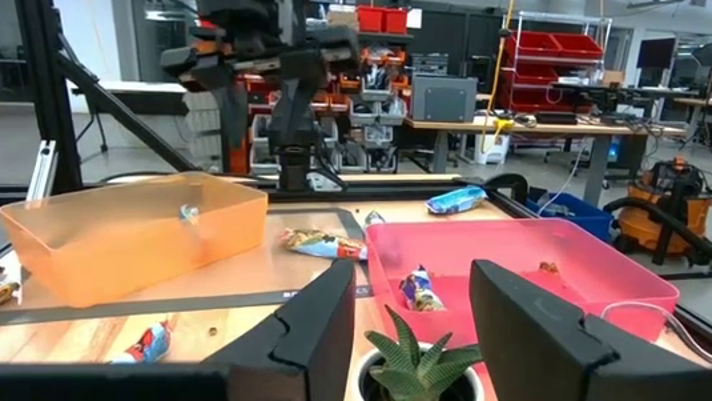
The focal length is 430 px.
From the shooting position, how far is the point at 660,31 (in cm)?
495.5

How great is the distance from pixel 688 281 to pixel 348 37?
9.137 feet

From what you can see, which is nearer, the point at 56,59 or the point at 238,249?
the point at 238,249

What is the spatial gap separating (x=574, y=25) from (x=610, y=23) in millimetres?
404

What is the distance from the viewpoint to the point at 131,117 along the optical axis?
0.679 metres

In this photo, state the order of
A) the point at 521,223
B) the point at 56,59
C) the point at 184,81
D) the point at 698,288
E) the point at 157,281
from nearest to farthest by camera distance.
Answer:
the point at 184,81 < the point at 157,281 < the point at 521,223 < the point at 56,59 < the point at 698,288

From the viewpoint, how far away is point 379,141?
2411 millimetres

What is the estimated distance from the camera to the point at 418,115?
7.776ft

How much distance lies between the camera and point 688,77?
4846mm

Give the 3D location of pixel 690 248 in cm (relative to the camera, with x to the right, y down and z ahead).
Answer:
(203.3, 29.1, 252.0)

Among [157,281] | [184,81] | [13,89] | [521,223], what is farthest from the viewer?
[13,89]

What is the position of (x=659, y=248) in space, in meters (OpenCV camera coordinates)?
(1.828, 0.288, 2.504)

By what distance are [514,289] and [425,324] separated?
0.265m

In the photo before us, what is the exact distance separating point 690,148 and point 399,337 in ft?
21.125

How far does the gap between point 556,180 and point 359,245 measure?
3742mm

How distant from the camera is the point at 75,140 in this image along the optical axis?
68.3 centimetres

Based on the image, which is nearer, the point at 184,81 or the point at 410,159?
the point at 184,81

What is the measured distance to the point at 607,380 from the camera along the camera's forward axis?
54mm

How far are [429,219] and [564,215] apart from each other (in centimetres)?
246.0

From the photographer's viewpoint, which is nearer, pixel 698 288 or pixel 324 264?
pixel 324 264

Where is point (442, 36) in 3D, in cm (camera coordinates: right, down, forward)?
(91.7, -173.1, 451.8)

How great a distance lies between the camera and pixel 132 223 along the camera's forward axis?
601 millimetres

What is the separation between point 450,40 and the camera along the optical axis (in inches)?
178.82
